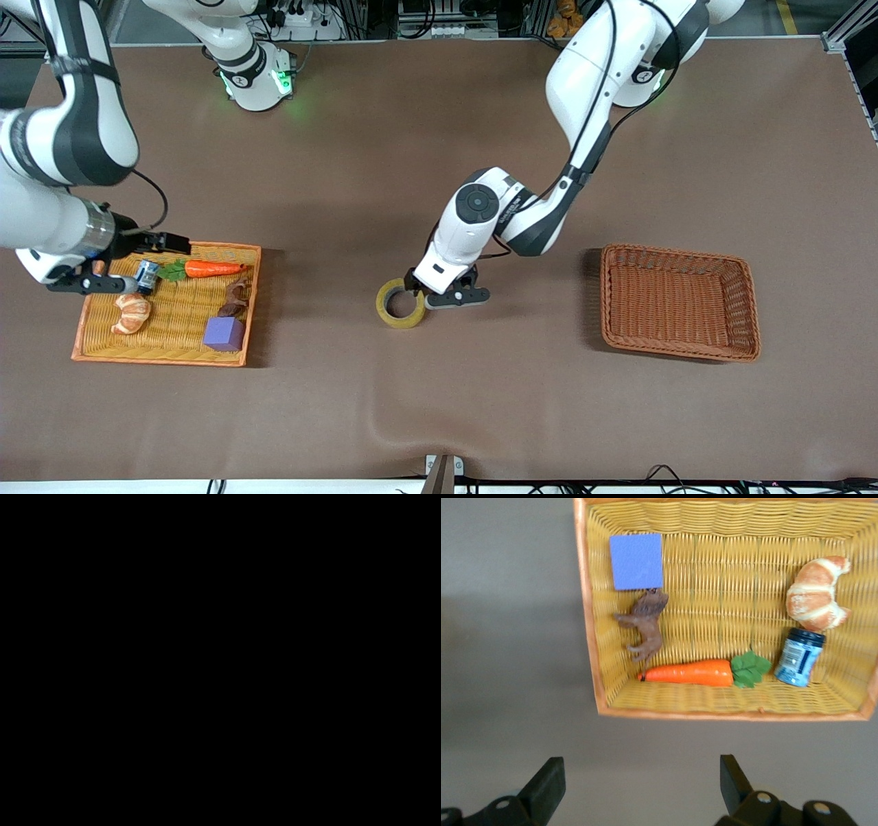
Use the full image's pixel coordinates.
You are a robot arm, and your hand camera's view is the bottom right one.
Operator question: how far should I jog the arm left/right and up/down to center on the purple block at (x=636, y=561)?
0.016 m to the left, 0.161 m up.
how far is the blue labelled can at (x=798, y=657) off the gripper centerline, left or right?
0.204 m to the right.
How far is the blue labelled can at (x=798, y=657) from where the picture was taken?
About 0.364 m.
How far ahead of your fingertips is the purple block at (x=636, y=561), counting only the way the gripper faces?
About 0.165 m.
